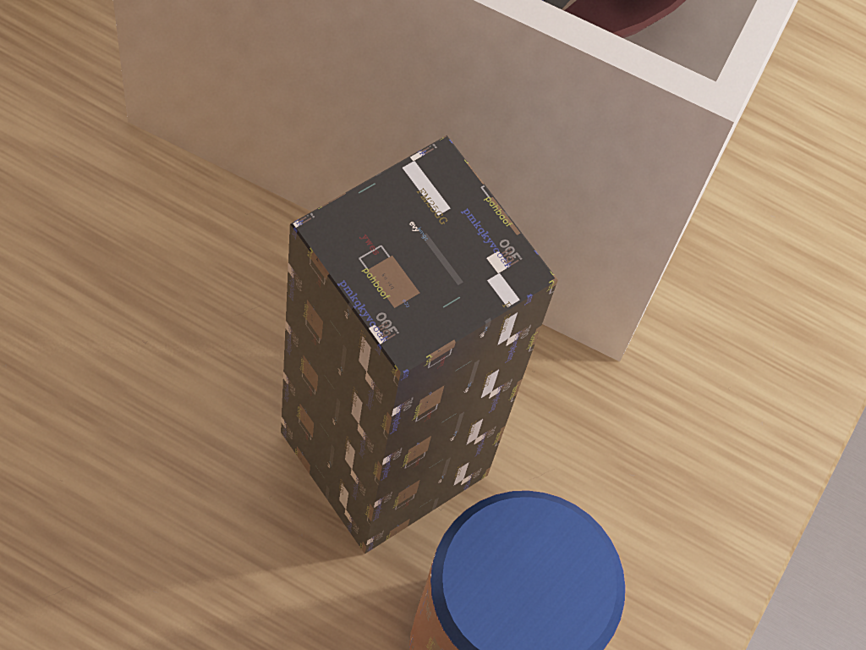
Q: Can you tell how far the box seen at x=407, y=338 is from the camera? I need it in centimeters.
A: Approx. 61.8 centimetres.
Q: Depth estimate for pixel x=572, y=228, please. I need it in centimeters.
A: Approx. 76.5 centimetres.
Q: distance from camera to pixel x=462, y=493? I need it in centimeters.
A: Approx. 81.6 centimetres.
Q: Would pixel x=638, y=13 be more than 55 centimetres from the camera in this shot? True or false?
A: True.
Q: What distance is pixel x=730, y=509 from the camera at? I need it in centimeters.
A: Approx. 82.5 centimetres.
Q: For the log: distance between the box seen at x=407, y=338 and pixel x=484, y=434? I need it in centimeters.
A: Approx. 14.4 centimetres.
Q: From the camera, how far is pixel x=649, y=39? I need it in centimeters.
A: Approx. 91.9 centimetres.
